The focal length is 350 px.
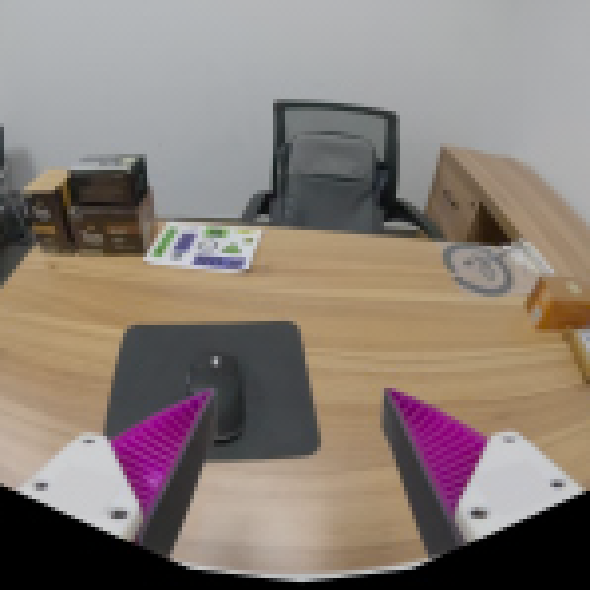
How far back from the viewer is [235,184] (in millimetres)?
1820

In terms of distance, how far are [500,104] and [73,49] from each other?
7.755 ft

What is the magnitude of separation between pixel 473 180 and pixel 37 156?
2.419 m

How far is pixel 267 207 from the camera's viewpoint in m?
1.073

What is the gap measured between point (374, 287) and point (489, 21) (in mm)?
1648

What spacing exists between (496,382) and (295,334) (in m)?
0.312

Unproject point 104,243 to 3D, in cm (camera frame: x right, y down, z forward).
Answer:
(-35.3, -8.9, 57.0)

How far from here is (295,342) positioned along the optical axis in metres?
0.482

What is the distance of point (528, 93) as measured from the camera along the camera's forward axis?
112.9cm

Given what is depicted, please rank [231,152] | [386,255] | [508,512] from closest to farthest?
[508,512] < [386,255] < [231,152]

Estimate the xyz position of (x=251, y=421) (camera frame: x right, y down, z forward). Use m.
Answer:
(-0.051, 0.150, 0.389)

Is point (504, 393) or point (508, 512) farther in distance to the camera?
point (504, 393)

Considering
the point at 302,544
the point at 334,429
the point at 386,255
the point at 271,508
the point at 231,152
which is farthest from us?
the point at 231,152

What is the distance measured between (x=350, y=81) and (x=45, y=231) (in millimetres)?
1472

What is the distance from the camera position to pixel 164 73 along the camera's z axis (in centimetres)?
138.5

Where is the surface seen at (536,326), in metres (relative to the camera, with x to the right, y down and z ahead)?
(0.436, 0.067, 0.515)

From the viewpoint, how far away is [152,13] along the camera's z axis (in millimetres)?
1149

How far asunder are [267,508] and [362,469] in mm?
114

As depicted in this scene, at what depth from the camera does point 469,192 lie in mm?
1058

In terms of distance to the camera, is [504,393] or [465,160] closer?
[504,393]

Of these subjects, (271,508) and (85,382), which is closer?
(271,508)

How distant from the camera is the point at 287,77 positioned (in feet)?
4.657

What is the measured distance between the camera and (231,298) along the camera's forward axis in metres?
0.538
